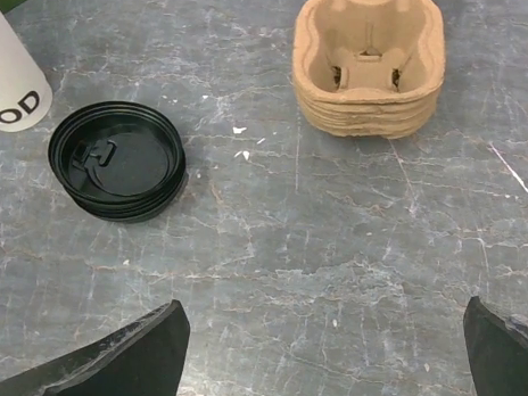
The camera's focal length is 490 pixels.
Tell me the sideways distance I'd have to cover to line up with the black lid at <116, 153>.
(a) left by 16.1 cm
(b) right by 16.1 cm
a
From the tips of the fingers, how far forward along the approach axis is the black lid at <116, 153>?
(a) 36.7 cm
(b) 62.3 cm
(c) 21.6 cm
c
